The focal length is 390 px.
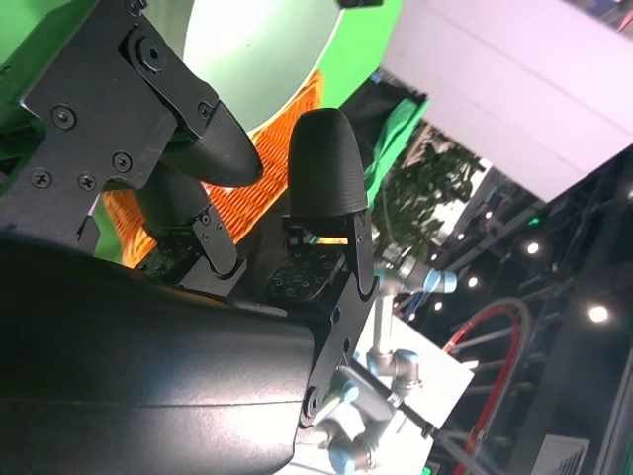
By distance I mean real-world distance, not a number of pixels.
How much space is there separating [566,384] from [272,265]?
3511 mm

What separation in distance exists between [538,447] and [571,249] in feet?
8.245

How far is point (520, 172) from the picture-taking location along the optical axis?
8.532ft

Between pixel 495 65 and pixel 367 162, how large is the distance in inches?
63.29

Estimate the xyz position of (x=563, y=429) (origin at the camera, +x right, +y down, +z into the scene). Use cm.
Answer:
(195.9, 156.8, 308.0)

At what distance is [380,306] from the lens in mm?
1722

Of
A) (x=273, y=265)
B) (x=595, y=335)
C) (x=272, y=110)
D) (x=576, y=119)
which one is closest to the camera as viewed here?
(x=272, y=110)

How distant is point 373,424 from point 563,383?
267.2cm

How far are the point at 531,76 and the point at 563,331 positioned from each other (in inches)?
107.51

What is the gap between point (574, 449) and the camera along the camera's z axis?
2868 millimetres

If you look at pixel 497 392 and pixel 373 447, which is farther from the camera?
pixel 497 392

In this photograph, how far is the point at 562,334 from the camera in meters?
3.757

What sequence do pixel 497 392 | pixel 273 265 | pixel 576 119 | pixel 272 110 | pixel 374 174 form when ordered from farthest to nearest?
1. pixel 497 392
2. pixel 576 119
3. pixel 374 174
4. pixel 273 265
5. pixel 272 110

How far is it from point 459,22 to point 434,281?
5.619 ft

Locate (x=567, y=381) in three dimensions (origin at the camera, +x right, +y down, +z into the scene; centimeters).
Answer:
(217.1, 128.1, 336.0)

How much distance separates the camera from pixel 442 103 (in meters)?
2.604

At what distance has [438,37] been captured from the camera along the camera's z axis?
2323 millimetres

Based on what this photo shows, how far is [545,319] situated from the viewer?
4385 millimetres

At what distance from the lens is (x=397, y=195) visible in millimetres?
4507

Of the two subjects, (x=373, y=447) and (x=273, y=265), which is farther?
(x=373, y=447)

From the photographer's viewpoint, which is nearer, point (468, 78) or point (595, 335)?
point (468, 78)

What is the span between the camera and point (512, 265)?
5493 mm

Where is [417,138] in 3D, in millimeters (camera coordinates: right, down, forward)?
(816, -838, 3258)
